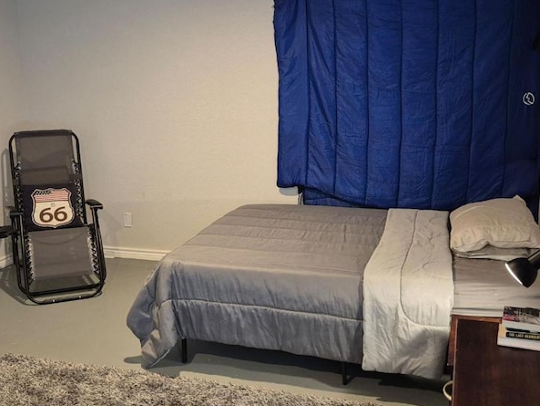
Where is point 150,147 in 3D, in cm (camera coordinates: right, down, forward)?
(-87, -40, 452)

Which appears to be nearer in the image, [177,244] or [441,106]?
[441,106]

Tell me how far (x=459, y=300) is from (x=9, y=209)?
323 centimetres

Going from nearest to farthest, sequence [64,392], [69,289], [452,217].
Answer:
[64,392]
[452,217]
[69,289]

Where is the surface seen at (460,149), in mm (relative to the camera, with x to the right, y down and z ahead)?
(1151, -325, 3785)

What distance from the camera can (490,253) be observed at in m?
2.87

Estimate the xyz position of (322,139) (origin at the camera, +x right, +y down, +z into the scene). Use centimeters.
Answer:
(34, -41, 404)

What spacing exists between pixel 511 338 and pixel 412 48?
2.21m

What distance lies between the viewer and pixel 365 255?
2969mm

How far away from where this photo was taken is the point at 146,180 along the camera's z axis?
15.0 feet

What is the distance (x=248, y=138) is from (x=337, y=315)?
187cm

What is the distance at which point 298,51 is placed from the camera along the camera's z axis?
13.2 ft

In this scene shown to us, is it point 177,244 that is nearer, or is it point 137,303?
point 137,303

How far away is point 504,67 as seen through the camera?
11.9 ft

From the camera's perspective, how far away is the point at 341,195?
405 centimetres

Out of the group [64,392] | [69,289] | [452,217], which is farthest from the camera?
[69,289]

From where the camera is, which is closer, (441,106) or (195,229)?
(441,106)

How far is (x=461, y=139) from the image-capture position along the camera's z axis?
377 centimetres

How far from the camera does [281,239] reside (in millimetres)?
3273

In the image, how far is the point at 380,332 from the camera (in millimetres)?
2660

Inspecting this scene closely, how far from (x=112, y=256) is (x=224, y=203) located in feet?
3.29

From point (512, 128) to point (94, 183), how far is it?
9.68ft

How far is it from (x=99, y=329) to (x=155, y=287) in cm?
68
